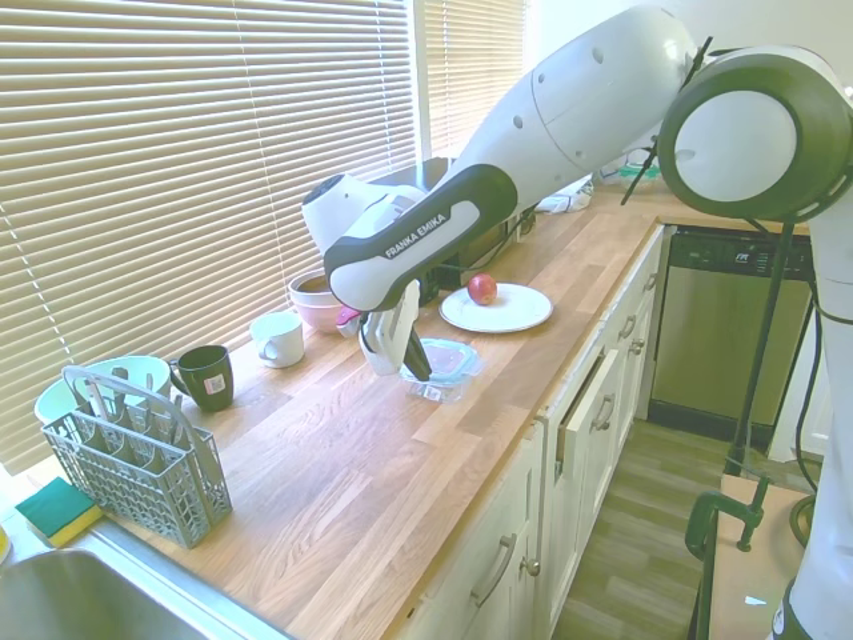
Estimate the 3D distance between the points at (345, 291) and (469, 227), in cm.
16.7
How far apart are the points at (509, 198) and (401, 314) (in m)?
0.343
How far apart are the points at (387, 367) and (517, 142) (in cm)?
36.7
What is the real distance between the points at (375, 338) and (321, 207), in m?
0.182
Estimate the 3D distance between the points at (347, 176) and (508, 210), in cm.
26.5
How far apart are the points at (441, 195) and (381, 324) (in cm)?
26.7
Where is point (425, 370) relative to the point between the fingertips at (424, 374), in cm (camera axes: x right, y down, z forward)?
0.2, -0.8, -2.0
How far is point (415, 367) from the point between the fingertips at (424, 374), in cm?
3.1
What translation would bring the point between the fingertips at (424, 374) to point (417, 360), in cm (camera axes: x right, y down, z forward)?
-1.0, -2.5, -3.8
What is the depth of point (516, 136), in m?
0.460
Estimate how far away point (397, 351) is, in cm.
74.3
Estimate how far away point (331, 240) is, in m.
0.670
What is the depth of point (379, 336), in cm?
70.1
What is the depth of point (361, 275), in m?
0.566
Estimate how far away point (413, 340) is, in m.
0.822
